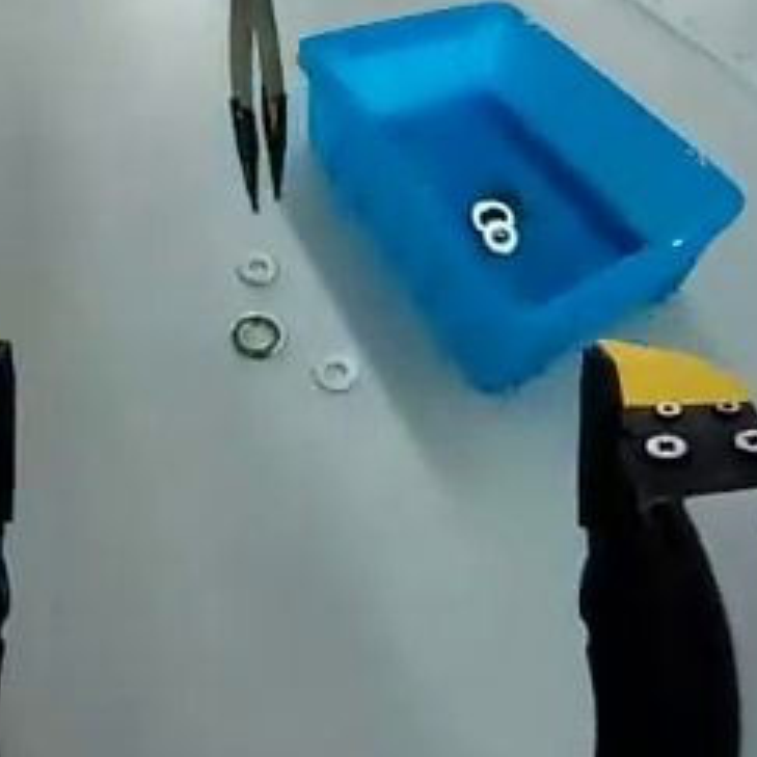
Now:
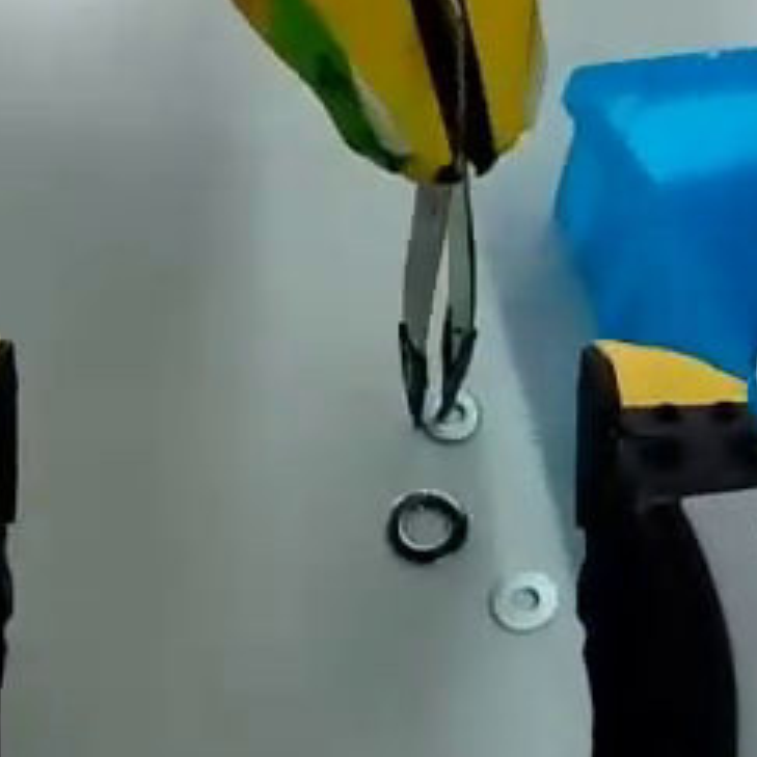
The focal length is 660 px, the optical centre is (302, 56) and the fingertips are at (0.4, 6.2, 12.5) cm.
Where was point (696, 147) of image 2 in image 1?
[407, 84]
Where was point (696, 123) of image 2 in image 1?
[405, 66]
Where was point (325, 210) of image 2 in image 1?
[138, 182]
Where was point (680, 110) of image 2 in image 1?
[390, 58]
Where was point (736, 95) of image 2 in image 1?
[436, 44]
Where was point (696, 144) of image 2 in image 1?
[407, 82]
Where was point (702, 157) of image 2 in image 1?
[414, 90]
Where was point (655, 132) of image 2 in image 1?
[370, 75]
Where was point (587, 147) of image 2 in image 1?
[319, 92]
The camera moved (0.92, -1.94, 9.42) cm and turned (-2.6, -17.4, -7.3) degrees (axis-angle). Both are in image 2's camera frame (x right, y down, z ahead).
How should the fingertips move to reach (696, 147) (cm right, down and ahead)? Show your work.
In image 1: (407, 84)
Lens distortion: too large to triangulate
Depth by eye ≈ 19.4 cm
Right of the camera ≈ 13.4 cm
Down from the camera ≈ 3.1 cm
Offset = (right, down, depth) - fingertips = (13.4, 3.1, 19.4) - (0.4, 6.2, 12.5) = (13.0, -3.1, 6.9) cm
Between the fingers? no
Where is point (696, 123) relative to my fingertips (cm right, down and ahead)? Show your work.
In image 1: (405, 66)
Lens distortion: too large to triangulate
Depth by eye ≈ 18.9 cm
Right of the camera ≈ 13.0 cm
Down from the camera ≈ 2.2 cm
Offset = (right, down, depth) - fingertips = (13.0, 2.2, 18.9) - (0.4, 6.2, 12.5) = (12.6, -4.0, 6.4) cm
Between the fingers? no
